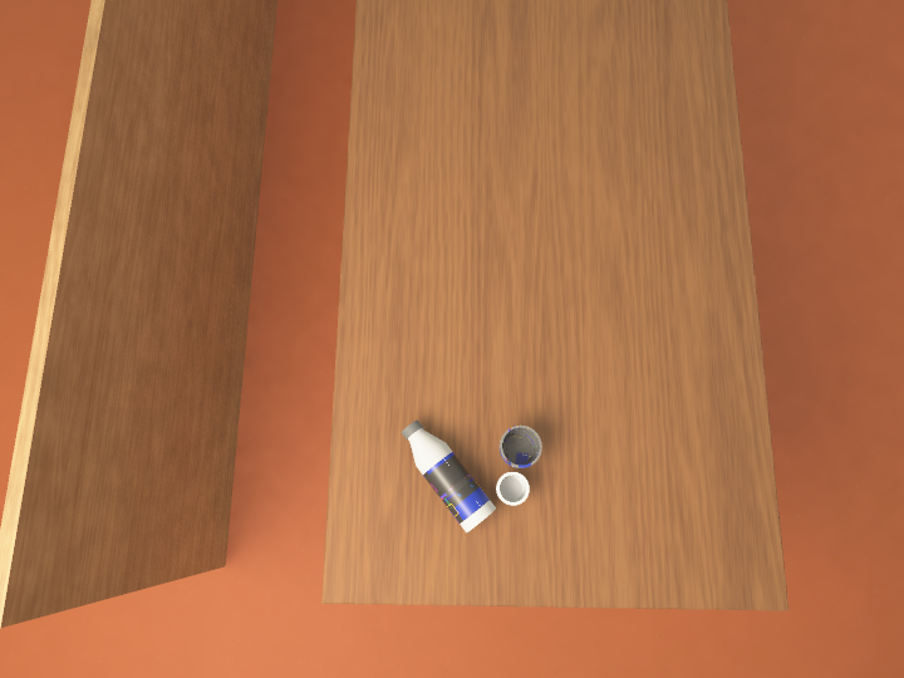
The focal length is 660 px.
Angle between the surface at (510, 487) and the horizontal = 0 deg
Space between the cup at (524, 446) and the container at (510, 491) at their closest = 0.006 metres
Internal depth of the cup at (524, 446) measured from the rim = 0.051 metres
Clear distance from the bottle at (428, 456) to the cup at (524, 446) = 0.049 metres
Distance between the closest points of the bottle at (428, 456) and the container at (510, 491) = 0.012 metres
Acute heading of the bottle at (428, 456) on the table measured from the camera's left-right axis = 52 deg
